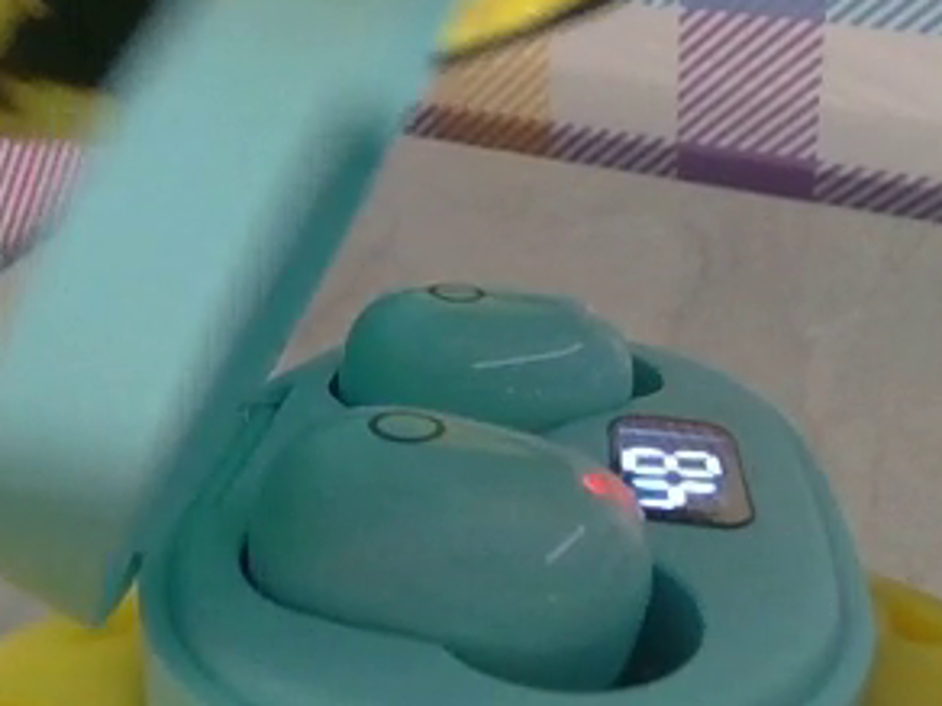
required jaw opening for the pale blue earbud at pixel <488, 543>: 1.2 centimeters.
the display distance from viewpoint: 8.3 centimeters.
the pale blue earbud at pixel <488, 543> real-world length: 2.2 centimeters.
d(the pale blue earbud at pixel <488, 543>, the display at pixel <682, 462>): 2.2 centimeters.
